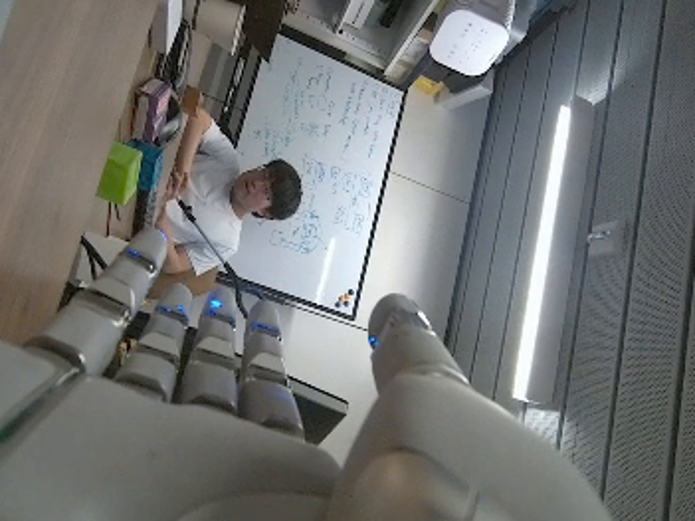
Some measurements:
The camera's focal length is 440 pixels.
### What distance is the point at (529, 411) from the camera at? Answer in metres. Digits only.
1.92

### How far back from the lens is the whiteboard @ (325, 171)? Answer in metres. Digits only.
2.25

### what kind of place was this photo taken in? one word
office

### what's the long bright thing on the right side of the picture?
a ceiling light

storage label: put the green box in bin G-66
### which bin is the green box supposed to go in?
bin G-66

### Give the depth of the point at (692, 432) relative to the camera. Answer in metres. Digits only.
1.37

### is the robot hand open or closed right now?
open

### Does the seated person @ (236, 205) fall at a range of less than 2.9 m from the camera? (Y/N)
Y

